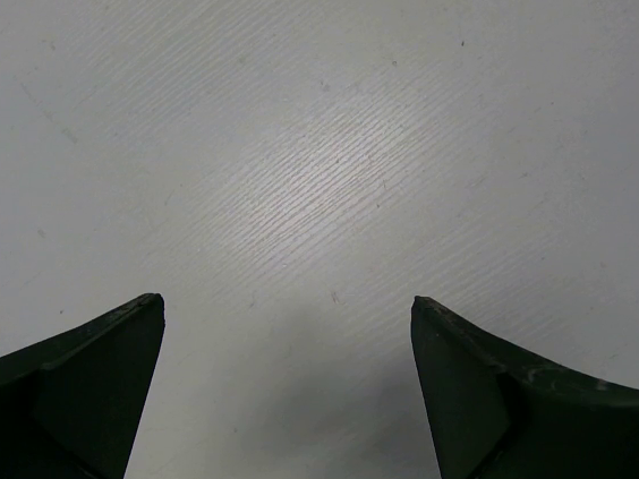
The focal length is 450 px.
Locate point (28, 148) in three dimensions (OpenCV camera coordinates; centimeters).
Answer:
(-18.8, -5.9, 28.0)

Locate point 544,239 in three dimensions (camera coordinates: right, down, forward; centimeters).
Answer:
(12.2, 0.0, 24.6)

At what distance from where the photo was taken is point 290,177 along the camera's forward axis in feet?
0.859

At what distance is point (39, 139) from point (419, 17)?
0.247 m

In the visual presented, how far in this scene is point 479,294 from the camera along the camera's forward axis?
0.247m

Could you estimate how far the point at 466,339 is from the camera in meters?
0.103

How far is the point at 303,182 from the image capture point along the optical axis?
261 mm

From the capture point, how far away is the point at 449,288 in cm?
24.9

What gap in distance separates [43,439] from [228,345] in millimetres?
182

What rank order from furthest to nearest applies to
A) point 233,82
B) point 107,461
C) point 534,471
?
point 233,82, point 107,461, point 534,471

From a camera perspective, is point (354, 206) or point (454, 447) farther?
point (354, 206)

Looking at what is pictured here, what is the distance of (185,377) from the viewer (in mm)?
260

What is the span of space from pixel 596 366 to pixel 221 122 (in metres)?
0.250

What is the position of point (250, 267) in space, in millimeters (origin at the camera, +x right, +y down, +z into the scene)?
(-40, 17, 261)

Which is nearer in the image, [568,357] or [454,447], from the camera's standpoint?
[454,447]

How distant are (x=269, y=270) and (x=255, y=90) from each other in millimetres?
108

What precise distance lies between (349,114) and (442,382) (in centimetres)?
18.3

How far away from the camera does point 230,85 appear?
269mm

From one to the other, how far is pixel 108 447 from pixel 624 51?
0.301 m

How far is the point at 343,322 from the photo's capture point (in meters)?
0.253

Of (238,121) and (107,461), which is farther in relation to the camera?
(238,121)

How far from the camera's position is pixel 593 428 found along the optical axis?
0.056 meters

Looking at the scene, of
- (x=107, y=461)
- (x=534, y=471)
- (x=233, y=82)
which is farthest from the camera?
(x=233, y=82)
